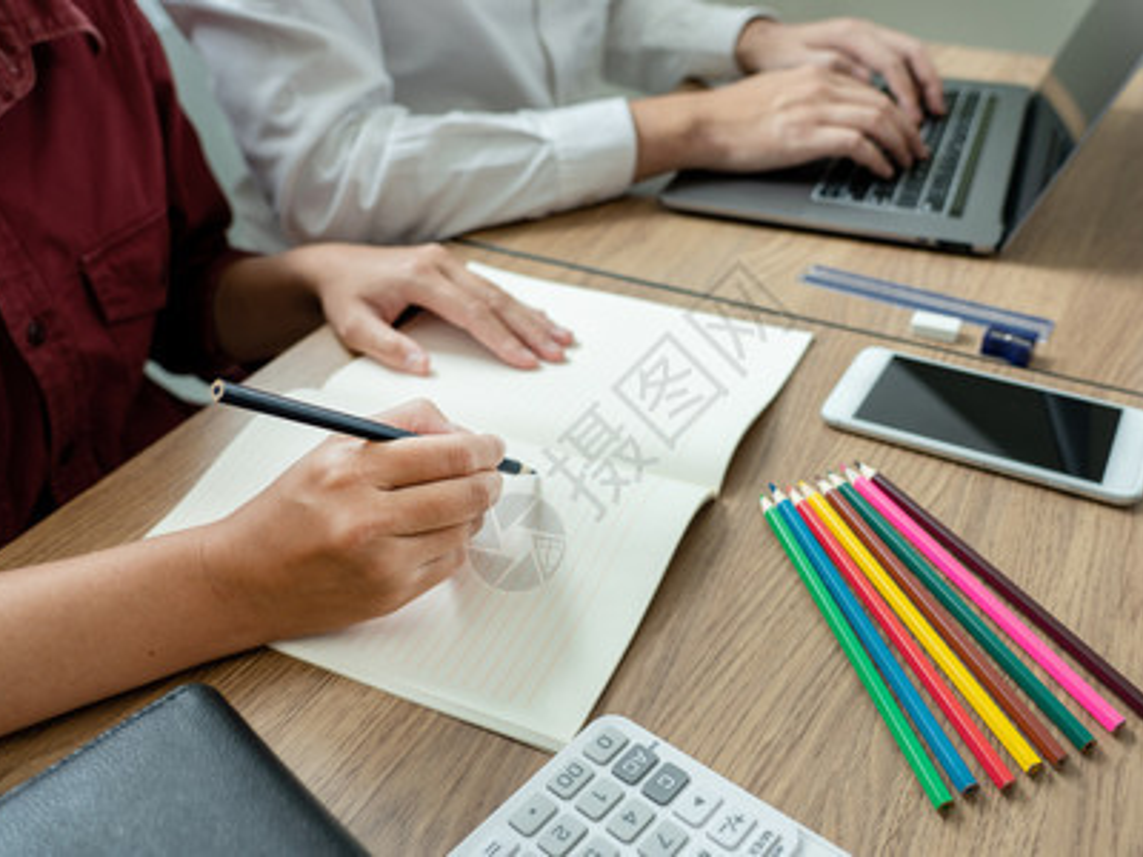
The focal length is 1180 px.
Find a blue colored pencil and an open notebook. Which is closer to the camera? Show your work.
Blue colored pencil: at (884, 658), depth ≈ 49.8 cm
Open notebook: at (555, 518), depth ≈ 57.7 cm
Comparison: 49.8 < 57.7
Answer: blue colored pencil
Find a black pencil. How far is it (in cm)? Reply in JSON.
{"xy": [324, 418], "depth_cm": 51.4}
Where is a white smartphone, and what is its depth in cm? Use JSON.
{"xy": [998, 424], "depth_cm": 63.4}
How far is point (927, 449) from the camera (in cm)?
62.1
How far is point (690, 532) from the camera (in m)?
0.577
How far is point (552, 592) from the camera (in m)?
0.538
